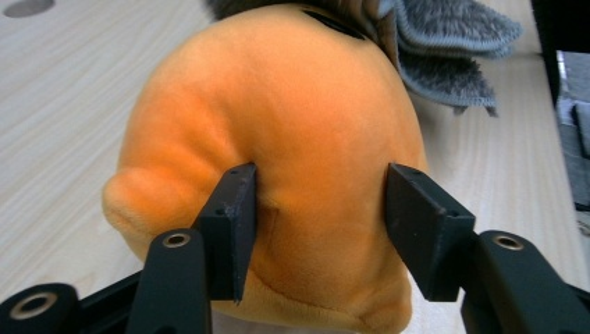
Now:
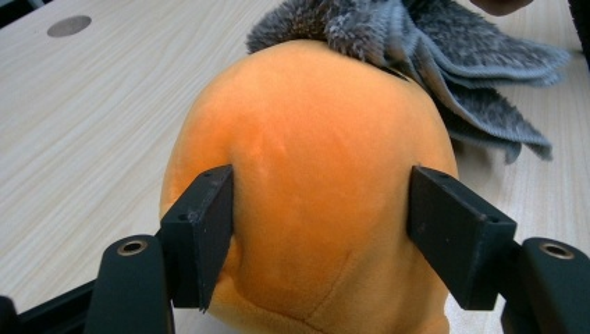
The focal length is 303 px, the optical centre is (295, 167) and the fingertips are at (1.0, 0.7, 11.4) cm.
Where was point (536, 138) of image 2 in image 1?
[481, 100]
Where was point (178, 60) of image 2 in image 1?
[153, 46]
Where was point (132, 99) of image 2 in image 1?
[104, 83]
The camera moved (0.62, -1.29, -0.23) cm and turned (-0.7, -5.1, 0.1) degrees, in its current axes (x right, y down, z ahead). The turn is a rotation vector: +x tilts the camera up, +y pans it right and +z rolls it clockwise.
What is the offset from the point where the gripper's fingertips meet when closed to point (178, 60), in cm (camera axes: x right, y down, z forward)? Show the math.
In image 1: (153, 46)
Lens distortion: small
Corrected for the turn = (153, 46) rotated by (0.7, 5.1, -0.1) degrees = (184, 46)
Disparity in y = 46 - 60 = -14 px
Pixels from centre = 46 - 167 = -121 px
Depth = (focal length · move down - pixels from centre · move ahead) / disparity = (303 · (-1.29) - (-121) · (-0.23)) / (-14) = (-390.87 - 27.83) / (-14) = -418.7 / (-14) = 29.9 cm
Right of the camera = (x - centre x) · depth / focal length = (178 - 295) · 29.9 / 303 = -11.5 cm
Down from the camera = (y - centre y) · depth / focal length = (60 - 167) · 29.9 / 303 = -10.6 cm
From the fingertips = (right, down, depth) - fingertips = (-11.5, -10.6, 29.9) - (1.0, 0.7, 11.4) = (-12.5, -11.3, 18.5) cm
Is that point where the fingertips would close? no
